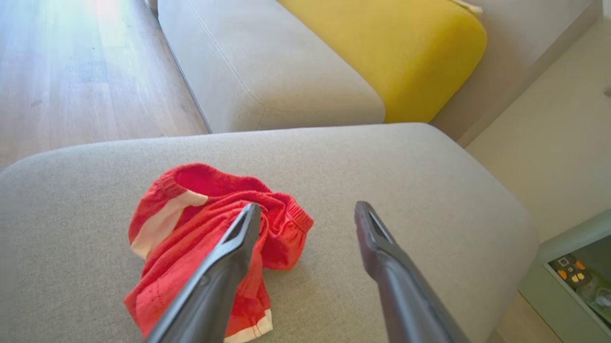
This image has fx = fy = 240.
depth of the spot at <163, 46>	1197 mm
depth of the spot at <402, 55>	763 mm
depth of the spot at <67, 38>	1008 mm
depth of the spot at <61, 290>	216 mm
